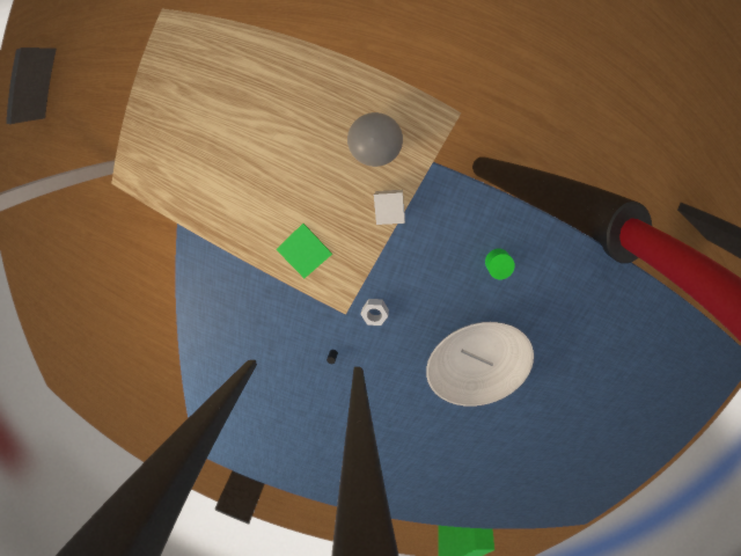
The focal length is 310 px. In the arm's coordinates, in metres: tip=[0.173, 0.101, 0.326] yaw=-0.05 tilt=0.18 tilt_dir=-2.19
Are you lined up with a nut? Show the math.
Nut: pixel (374, 317)
Going straight down, the gripper lands at: (371, 219)
Offset right in the image ≈ 0.009 m
Offset up in the image ≈ -0.137 m
Image right, in the arm's axes = (cos(yaw), sin(yaw)) = (cos(-0.05), sin(-0.05)) = (0.999, -0.050)
Image up, in the arm's axes = (-sin(yaw), cos(yaw)) = (0.050, 0.999)
Move = offset right × image right + offset up × image up = 0.009 × (0.999, -0.050) + (-0.137) × (0.050, 0.999) = (0.002, -0.137) m
Goal = tip + move = (0.173, 0.101) + (0.002, -0.137) = (0.175, -0.036) m
Distance to move = √(0.002² + (-0.137)²) = 0.137 m
Lined up (within 0.02 m)? 0.137 ≥ 0.02, so no
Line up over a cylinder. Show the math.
Cylinder: pixel (499, 263)
Going straight down, the gripper lands at: (371, 219)
Offset right in the image ≈ 0.162 m
Offset up in the image ≈ -0.038 m
Image right, in the arm's axes = (cos(yaw), sin(yaw)) = (cos(-0.05), sin(-0.05)) = (0.999, -0.050)
Image up, in the arm's axes = (-sin(yaw), cos(yaw)) = (0.050, 0.999)
Move = offset right × image right + offset up × image up = 0.162 × (0.999, -0.050) + (-0.038) × (0.050, 0.999) = (0.160, -0.046) m
Goal = tip + move = (0.173, 0.101) + (0.160, -0.046) = (0.333, 0.055) m
Distance to move = √(0.160² + (-0.046)²) = 0.166 m
Lined up before the move (within 0.02 m)? 0.166 ≥ 0.02, so no
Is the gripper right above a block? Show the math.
Block: pixel (389, 206)
Going straight down, the gripper lands at: (371, 219)
Offset right in the image ≈ 0.023 m
Offset up in the image ≈ 0.023 m
Image right, in the arm's axes = (cos(yaw), sin(yaw)) = (cos(-0.05), sin(-0.05)) = (0.999, -0.050)
Image up, in the arm's axes = (-sin(yaw), cos(yaw)) = (0.050, 0.999)
Move = offset right × image right + offset up × image up = 0.023 × (0.999, -0.050) + 0.023 × (0.050, 0.999) = (0.024, 0.022) m
Goal = tip + move = (0.173, 0.101) + (0.024, 0.022) = (0.197, 0.123) m
Distance to move = √(0.024² + 0.022²) = 0.033 m
Lined up (within 0.02 m)? 0.033 ≥ 0.02, so no
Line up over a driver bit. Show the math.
Driver bit: pixel (477, 357)
Going straight down, the gripper lands at: (371, 219)
Offset right in the image ≈ 0.166 m
Offset up in the image ≈ -0.194 m
Image right, in the arm's axes = (cos(yaw), sin(yaw)) = (cos(-0.05), sin(-0.05)) = (0.999, -0.050)
Image up, in the arm's axes = (-sin(yaw), cos(yaw)) = (0.050, 0.999)
Move = offset right × image right + offset up × image up = 0.166 × (0.999, -0.050) + (-0.194) × (0.050, 0.999) = (0.156, -0.202) m
Goal = tip + move = (0.173, 0.101) + (0.156, -0.202) = (0.329, -0.101) m
Distance to move = √(0.156² + (-0.202)²) = 0.255 m
Lined up before the move (within 0.02 m)? 0.255 ≥ 0.02, so no
